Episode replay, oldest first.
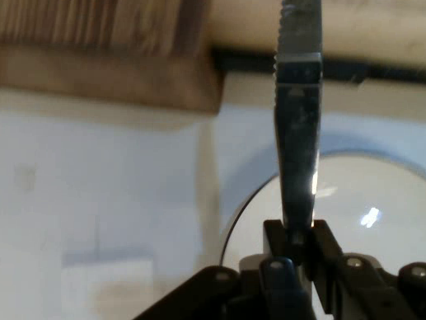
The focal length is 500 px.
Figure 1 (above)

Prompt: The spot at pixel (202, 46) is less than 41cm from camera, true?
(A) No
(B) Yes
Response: (B) Yes

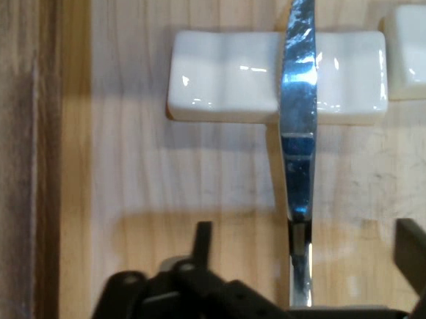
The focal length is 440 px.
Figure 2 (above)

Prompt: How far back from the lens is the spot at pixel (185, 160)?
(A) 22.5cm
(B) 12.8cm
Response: (A) 22.5cm

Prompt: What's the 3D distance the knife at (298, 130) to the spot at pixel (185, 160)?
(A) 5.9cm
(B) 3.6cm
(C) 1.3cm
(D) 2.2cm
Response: (A) 5.9cm

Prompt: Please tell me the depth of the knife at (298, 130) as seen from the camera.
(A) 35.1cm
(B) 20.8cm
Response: (B) 20.8cm

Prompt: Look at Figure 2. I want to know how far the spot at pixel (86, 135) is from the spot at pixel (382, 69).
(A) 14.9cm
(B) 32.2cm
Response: (A) 14.9cm

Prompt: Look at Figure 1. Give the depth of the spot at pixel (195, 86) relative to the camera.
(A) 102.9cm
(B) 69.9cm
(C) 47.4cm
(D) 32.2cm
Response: (D) 32.2cm

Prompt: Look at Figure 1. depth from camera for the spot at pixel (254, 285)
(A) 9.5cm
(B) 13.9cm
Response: (B) 13.9cm

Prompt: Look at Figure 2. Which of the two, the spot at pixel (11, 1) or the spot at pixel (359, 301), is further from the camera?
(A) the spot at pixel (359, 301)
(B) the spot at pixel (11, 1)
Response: (A) the spot at pixel (359, 301)

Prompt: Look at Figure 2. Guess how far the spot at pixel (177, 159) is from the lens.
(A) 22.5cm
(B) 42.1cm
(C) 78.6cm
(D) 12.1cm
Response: (A) 22.5cm

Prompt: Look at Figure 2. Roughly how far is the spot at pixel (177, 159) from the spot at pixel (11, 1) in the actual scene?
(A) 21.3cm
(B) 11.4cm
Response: (B) 11.4cm

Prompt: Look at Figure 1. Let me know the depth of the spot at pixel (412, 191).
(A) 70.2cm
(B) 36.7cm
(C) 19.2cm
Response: (B) 36.7cm

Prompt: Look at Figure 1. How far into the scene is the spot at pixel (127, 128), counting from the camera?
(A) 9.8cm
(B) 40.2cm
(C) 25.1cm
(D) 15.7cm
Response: (B) 40.2cm

